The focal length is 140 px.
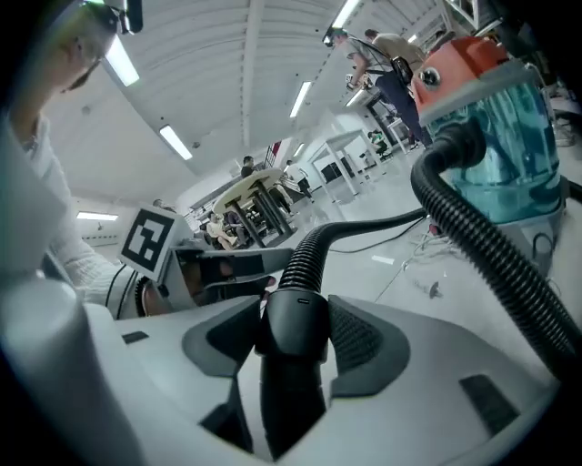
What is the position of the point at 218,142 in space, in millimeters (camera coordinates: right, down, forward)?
(-2094, -2465, 3243)

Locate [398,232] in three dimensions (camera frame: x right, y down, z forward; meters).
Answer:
(0.414, 0.012, 0.460)

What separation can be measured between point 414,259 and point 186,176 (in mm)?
5212

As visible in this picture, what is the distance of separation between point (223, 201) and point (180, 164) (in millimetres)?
3161

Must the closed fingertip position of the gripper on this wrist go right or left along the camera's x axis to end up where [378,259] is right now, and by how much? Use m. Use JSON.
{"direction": "right", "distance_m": 0.294}

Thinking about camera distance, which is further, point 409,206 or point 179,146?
point 179,146

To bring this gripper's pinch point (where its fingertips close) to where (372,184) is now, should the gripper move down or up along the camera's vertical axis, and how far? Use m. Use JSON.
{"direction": "up", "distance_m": 0.648}

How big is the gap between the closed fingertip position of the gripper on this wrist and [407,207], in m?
0.78

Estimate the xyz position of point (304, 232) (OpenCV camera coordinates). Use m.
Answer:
(0.117, 0.032, 1.390)

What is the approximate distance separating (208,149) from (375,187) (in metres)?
4.22

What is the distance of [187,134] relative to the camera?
2.27 meters

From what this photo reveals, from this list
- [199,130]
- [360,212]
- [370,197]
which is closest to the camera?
[360,212]

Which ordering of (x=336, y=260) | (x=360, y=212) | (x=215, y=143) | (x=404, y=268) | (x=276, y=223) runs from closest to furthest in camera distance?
(x=404, y=268) → (x=336, y=260) → (x=360, y=212) → (x=276, y=223) → (x=215, y=143)

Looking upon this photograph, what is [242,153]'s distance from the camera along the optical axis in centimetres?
424.6

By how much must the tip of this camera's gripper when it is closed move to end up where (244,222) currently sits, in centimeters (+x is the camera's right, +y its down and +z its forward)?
(-59.4, -13.9, 154.2)

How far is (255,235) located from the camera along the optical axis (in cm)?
168.5

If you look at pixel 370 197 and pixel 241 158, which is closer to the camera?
pixel 370 197

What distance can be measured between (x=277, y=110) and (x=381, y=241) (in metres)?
4.58

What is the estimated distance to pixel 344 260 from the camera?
0.53 m

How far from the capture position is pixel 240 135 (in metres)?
3.52

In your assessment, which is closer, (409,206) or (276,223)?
(409,206)

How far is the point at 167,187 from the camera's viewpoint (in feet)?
10.87

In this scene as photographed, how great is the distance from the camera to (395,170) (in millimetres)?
1552

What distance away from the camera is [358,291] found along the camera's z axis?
1.149 ft

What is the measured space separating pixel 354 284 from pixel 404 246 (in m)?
0.21

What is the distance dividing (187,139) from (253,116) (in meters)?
1.80

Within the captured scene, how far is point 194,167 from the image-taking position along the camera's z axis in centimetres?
349.0
